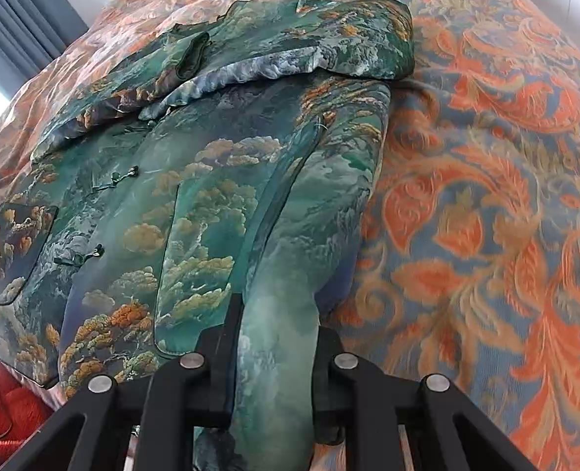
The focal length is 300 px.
Q1. Along the viewing direction, how far away is the surface at 274,380?
[a] 14 cm
[b] 26 cm
[c] 7 cm
[d] 49 cm
A1. [c]

Q2. which one closer to camera, the surface at 417,12 or the surface at 95,360?
[a] the surface at 95,360
[b] the surface at 417,12
A2. [a]

Q3. Now find how far the surface at 111,347 is from the surface at 95,360.
A3. 2 cm

Q4. I need the actual distance from the surface at 417,12 to the surface at 274,380, not the on-screen one.
[a] 23 cm
[b] 45 cm
A4. [b]

Q5. Need the farther of the surface at 96,149 and the surface at 462,330 from the camera.
[a] the surface at 462,330
[b] the surface at 96,149
A5. [b]

Q6. the depth at the surface at 315,367?
[a] 15 cm
[b] 4 cm
[c] 8 cm
[d] 2 cm
A6. [c]

Q7. Distance from the surface at 96,149 to the surface at 315,367?
[a] 36 cm
[b] 77 cm
A7. [a]

